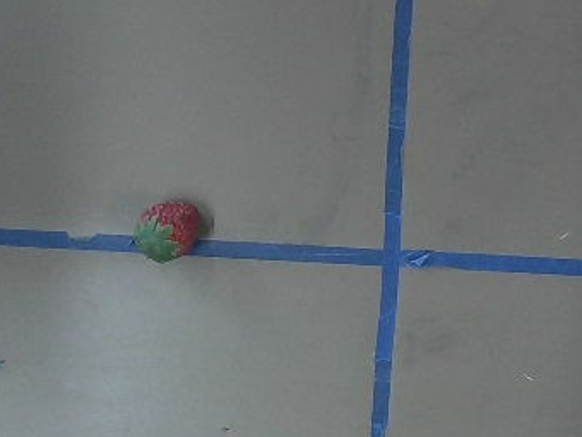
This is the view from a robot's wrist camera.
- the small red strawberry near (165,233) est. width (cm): 3
